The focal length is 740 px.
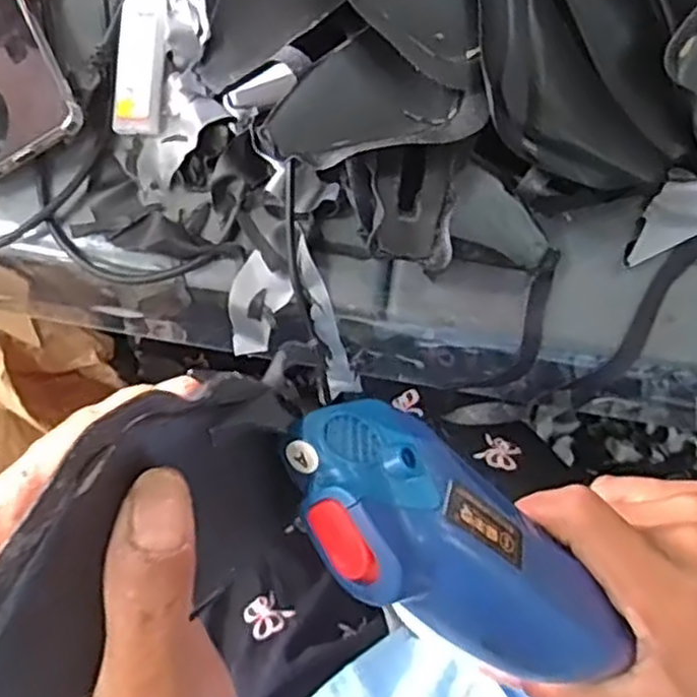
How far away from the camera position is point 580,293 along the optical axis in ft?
1.364

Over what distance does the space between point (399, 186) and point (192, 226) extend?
0.434ft

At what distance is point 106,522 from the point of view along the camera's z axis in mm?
181

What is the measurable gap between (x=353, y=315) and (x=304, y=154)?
0.106 metres

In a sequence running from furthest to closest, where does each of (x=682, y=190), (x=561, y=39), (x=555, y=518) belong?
(x=682, y=190), (x=561, y=39), (x=555, y=518)

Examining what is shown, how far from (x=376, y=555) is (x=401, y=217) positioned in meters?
0.186

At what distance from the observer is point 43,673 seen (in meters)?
0.185

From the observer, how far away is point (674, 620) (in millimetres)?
239

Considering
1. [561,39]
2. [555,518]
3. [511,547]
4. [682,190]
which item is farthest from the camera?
[682,190]

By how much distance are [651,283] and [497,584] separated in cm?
25.2

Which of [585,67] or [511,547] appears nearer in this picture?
[511,547]

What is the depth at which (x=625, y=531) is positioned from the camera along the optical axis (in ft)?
0.800

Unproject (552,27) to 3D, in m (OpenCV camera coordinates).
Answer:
(0.106, -0.167, 0.365)

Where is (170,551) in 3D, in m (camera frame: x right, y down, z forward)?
(-0.041, 0.045, 0.180)

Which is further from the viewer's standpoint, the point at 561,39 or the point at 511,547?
the point at 561,39

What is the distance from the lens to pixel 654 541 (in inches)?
9.94

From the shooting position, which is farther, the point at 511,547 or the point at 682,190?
the point at 682,190

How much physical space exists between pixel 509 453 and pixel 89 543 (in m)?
0.412

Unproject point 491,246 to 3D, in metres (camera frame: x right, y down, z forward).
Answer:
(0.074, -0.055, 0.380)

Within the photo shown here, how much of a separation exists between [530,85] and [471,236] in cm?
8.0

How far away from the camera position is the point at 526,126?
353 mm

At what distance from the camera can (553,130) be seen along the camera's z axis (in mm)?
356

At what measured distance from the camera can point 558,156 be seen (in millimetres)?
357
